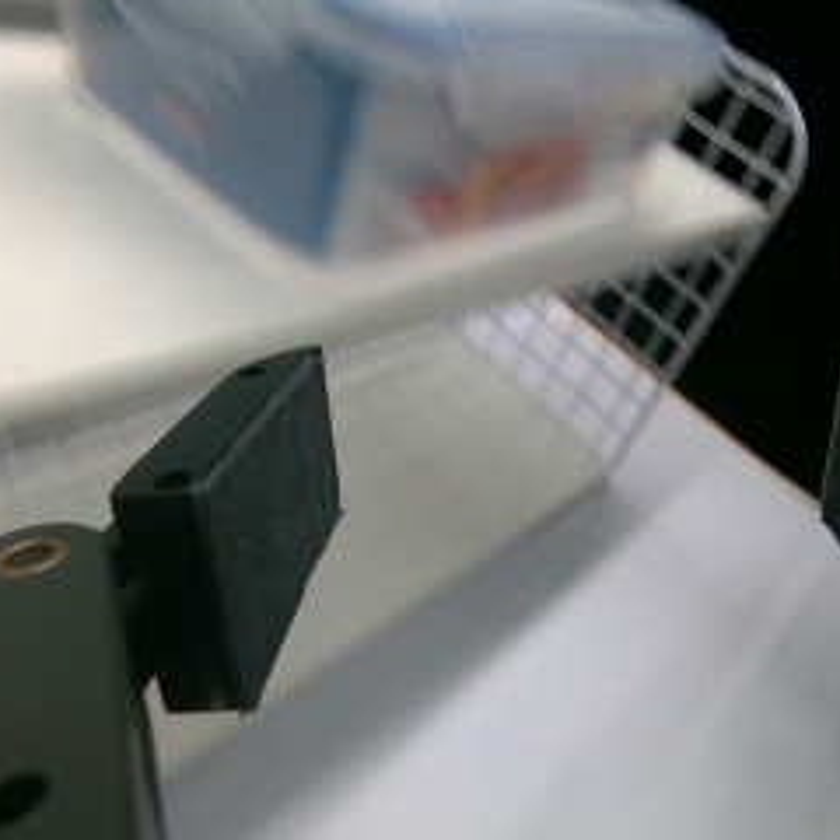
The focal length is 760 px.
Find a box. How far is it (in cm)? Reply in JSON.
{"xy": [390, 124], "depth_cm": 18.7}
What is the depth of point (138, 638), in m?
0.070
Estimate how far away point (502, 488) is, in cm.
45.0
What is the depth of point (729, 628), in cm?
45.1
